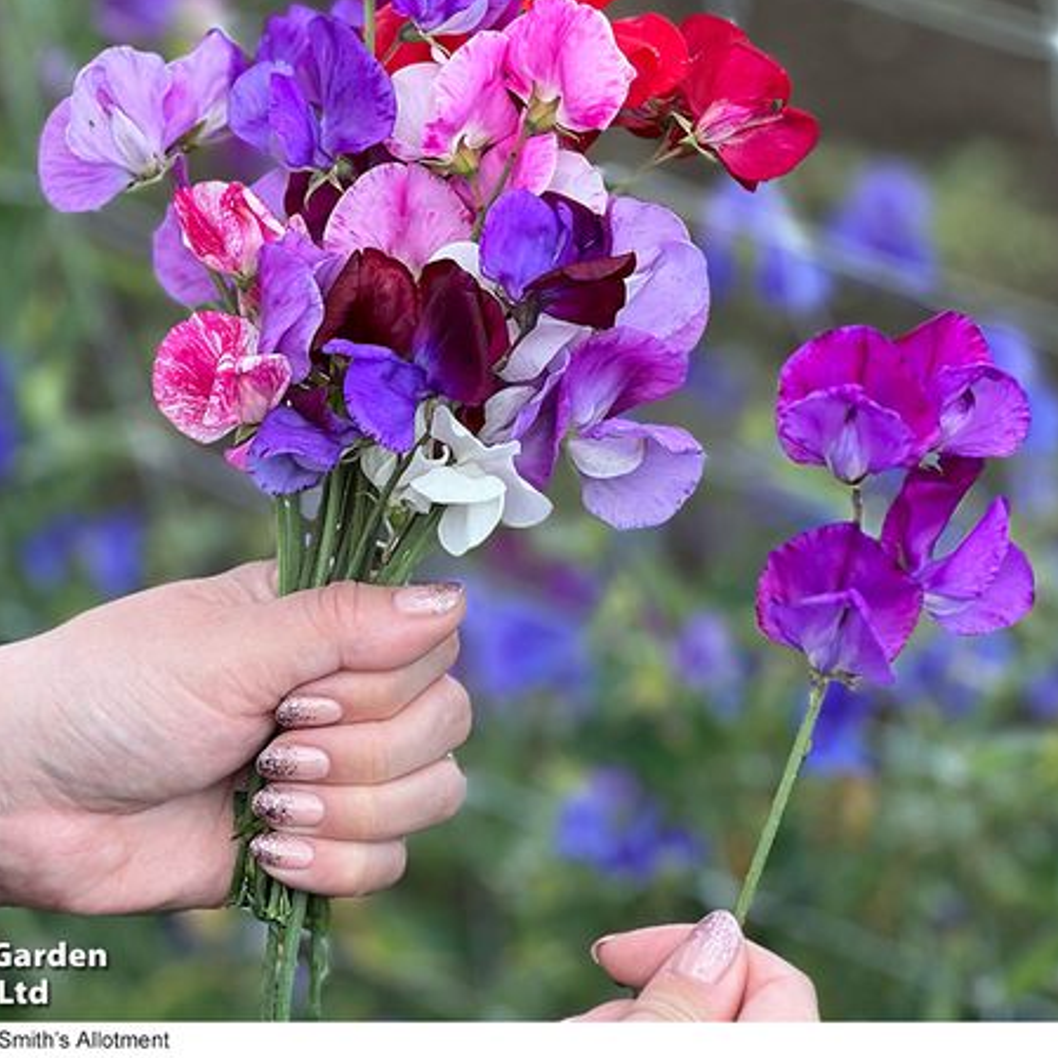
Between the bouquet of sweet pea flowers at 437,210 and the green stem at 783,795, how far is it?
7.0 inches
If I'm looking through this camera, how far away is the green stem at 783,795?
36.4 inches
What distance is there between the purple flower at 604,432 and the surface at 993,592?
4.4 inches
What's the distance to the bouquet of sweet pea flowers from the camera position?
36.9 inches
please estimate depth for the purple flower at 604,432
37.4 inches
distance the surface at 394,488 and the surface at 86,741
8.9 inches
